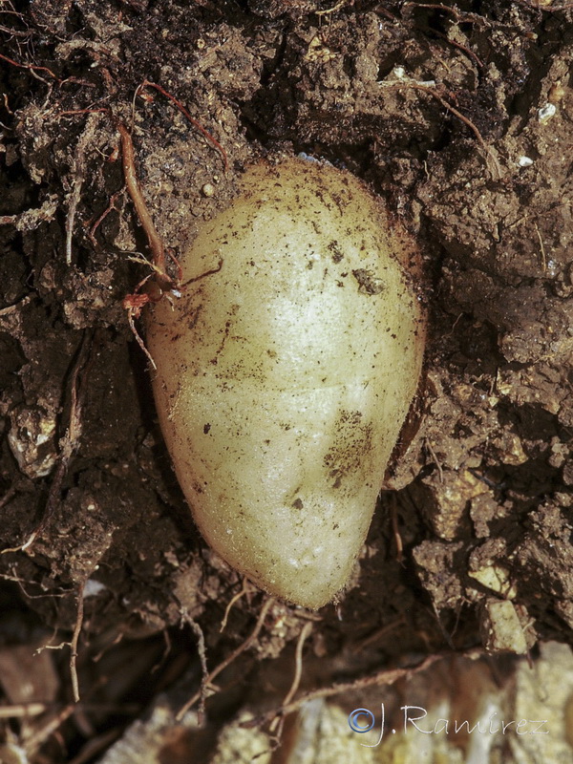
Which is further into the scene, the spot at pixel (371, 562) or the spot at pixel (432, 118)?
The spot at pixel (371, 562)

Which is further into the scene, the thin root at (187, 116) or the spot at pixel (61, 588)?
The spot at pixel (61, 588)

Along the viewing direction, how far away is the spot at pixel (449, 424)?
125mm

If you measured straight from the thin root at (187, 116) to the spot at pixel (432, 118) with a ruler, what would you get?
26mm

